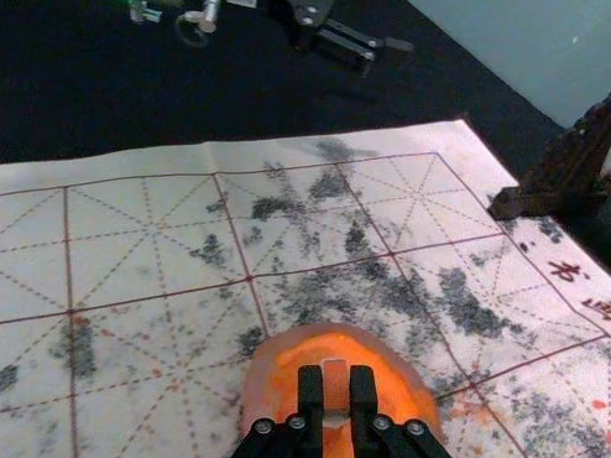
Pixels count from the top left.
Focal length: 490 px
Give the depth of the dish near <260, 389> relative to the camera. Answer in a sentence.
Measured from the camera, the dish near <260, 389> is 23 cm away.
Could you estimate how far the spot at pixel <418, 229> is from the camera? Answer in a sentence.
In this image, the depth of the spot at pixel <418, 229> is roughly 35 cm.
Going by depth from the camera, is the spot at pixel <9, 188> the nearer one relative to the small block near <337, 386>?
no
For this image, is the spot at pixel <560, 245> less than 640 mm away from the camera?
yes
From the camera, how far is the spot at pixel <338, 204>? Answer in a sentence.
The range from the camera to the spot at pixel <338, 204> is 35 cm.
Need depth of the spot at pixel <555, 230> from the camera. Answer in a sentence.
The distance between the lens and the spot at pixel <555, 230> is 37 cm.
